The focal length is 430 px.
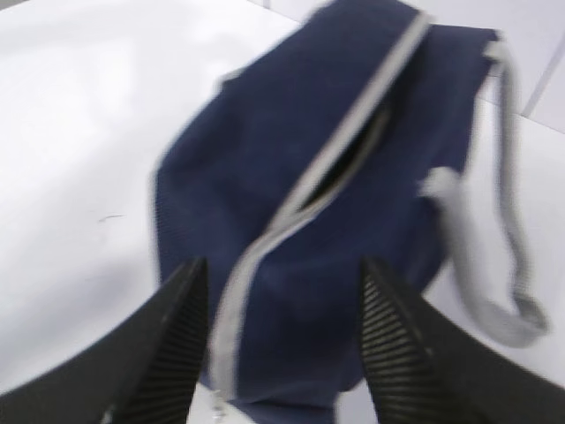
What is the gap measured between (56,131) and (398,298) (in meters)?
0.481

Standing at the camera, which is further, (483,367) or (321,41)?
(321,41)

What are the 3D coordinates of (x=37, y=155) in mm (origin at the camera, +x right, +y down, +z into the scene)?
(-256, -42, 452)

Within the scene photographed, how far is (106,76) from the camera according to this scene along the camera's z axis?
55.4 cm

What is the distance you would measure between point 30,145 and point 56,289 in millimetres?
189

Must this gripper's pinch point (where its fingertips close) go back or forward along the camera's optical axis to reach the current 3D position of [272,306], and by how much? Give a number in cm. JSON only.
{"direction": "forward", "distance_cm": 4.1}

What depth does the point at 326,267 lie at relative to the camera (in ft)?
0.535

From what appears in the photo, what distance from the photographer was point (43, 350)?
31.8 cm

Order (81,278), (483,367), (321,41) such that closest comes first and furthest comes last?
(483,367)
(321,41)
(81,278)

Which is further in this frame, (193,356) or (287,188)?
(287,188)

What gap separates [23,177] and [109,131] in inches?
3.85

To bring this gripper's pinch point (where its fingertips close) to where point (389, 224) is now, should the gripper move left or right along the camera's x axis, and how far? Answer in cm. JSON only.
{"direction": "right", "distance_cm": 4.4}

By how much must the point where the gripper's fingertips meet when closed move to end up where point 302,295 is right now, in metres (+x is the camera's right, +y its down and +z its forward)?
(0.008, 0.011, 0.040)

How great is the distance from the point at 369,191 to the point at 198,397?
206 millimetres

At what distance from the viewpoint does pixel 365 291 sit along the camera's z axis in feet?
0.361

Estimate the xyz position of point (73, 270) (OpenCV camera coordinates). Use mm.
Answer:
(-175, 62, 363)

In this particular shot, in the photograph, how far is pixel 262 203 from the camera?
0.177 m

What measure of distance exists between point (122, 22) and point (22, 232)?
1.295ft

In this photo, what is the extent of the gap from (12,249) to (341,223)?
32.8cm

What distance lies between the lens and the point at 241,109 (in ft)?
0.641

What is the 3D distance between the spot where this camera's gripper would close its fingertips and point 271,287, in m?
0.041

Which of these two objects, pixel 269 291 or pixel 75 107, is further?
pixel 75 107

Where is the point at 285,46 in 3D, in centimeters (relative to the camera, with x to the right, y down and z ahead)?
(0.1, -7.5, 21.9)

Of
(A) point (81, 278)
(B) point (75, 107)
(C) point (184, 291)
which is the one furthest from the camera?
(B) point (75, 107)

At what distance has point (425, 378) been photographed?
71mm

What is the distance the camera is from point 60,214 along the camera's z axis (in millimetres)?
402

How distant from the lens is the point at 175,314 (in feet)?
0.291
